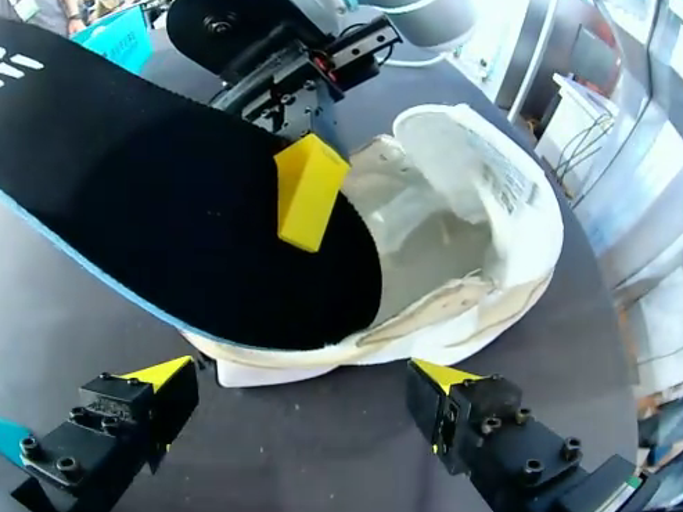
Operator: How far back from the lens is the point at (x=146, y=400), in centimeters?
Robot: Depth: 5.8 cm.
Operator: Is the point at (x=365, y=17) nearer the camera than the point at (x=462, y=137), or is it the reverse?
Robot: The point at (x=462, y=137) sits closer.
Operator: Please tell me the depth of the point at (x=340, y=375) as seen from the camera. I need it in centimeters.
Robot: The point at (x=340, y=375) sits about 18.8 cm away.
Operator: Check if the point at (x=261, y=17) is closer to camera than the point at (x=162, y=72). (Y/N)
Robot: Y.
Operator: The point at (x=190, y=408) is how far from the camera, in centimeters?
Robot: The depth is 8.7 cm.
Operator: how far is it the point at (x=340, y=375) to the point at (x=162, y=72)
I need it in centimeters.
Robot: Best guess: 57.2 cm.
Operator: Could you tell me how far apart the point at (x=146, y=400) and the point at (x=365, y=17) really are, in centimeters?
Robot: It comes to 85.8 cm.
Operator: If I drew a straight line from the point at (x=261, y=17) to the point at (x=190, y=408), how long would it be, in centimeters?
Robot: 18.2 cm or so.
